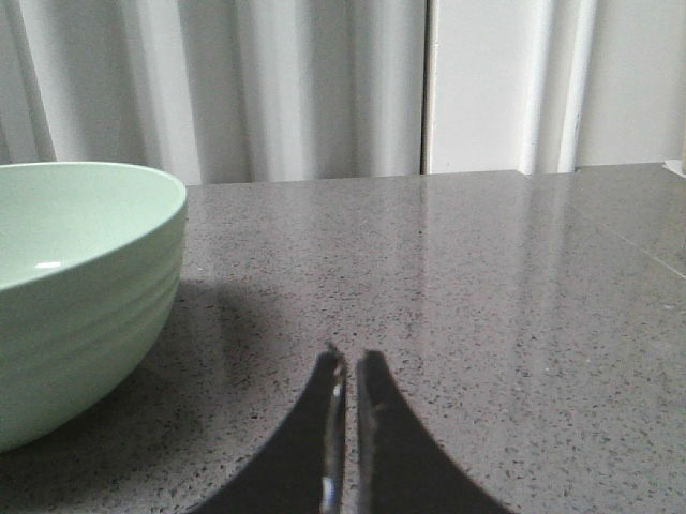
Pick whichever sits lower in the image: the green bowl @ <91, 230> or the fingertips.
the fingertips

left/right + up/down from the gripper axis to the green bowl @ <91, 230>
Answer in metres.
left 0.153 metres / down 0.033 metres

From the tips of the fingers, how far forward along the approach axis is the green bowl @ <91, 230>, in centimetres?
20.8 centimetres

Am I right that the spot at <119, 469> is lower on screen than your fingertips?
yes

